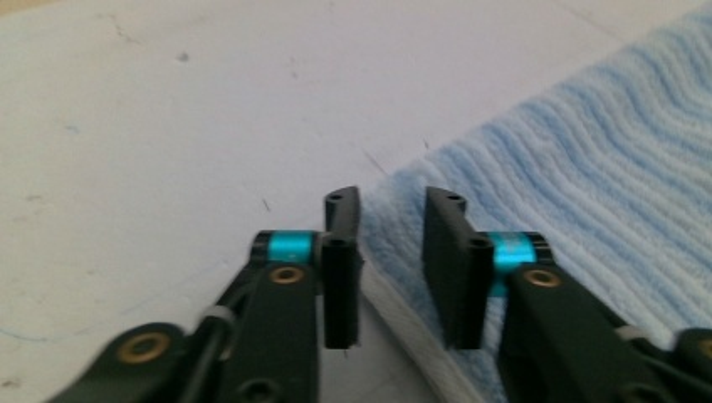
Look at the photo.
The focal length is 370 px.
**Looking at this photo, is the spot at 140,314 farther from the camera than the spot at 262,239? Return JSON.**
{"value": true}

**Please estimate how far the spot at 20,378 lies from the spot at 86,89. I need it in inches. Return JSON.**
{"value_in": 5.2}

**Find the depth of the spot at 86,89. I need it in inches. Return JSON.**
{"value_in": 6.9}

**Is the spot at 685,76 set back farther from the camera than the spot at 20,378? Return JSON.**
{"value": true}

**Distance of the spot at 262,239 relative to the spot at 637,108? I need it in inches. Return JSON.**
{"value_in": 6.1}

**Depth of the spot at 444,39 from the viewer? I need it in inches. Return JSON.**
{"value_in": 7.7}

